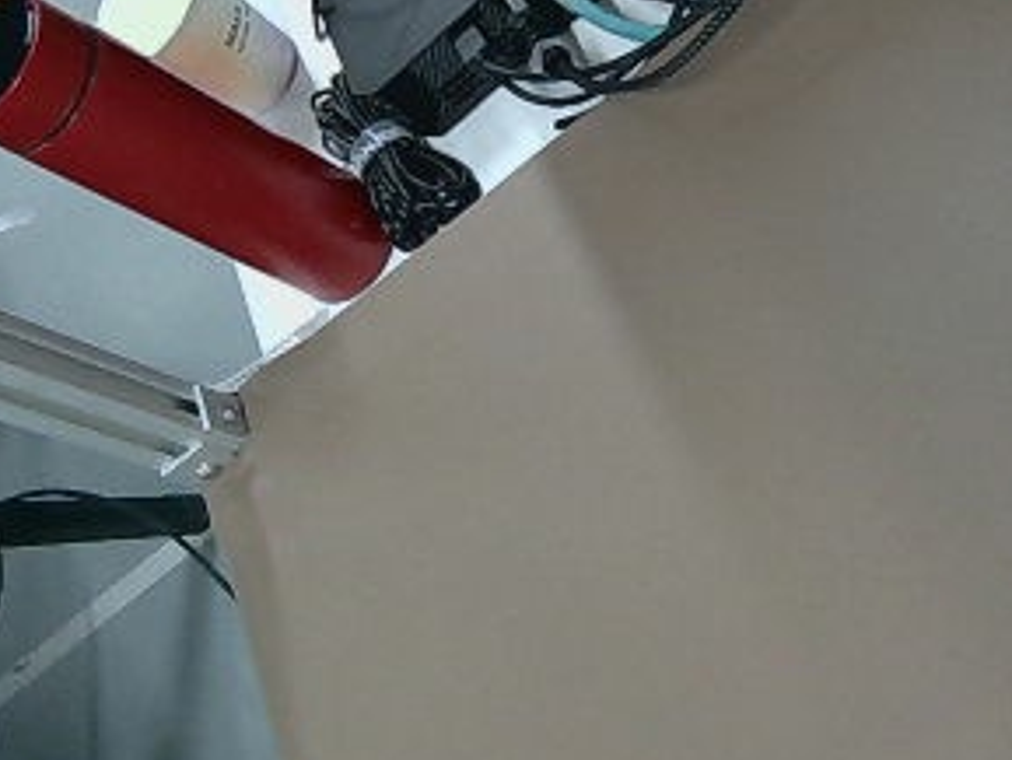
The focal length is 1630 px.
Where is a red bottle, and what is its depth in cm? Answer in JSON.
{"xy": [162, 155], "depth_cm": 70.3}
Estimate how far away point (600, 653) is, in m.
0.583
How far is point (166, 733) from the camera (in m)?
1.769
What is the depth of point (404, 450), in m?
0.667
